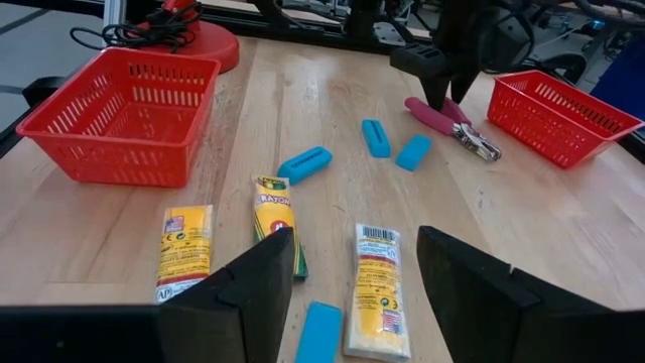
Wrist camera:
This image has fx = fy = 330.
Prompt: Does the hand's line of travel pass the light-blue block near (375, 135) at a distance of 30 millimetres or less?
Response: no

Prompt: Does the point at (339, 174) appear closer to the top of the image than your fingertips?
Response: yes

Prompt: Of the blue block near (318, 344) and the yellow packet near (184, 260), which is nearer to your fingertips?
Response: blue block

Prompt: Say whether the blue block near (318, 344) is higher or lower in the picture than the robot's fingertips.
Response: lower

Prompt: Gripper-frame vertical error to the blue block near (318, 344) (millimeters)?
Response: 101 down

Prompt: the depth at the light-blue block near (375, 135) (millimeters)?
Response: 368

